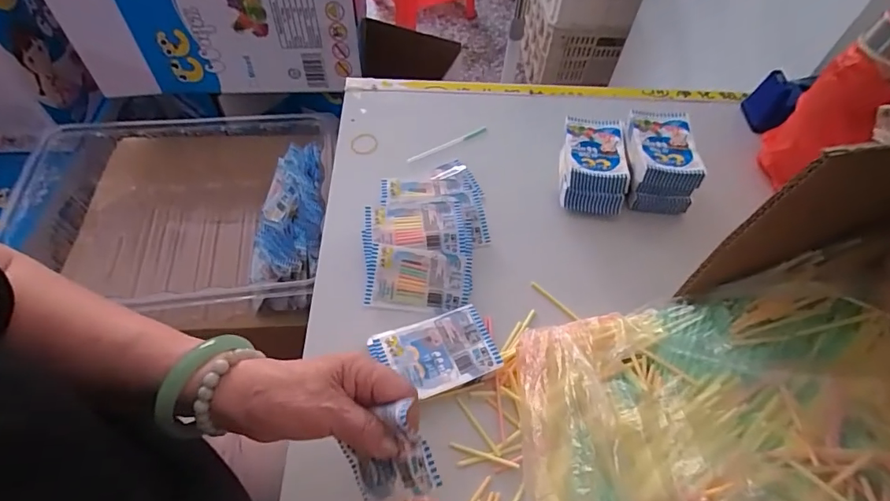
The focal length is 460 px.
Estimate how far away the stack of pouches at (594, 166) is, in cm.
56.4
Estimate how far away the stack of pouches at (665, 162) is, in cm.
55.7
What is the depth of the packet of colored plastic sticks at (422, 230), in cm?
49.8
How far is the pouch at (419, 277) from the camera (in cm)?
47.7
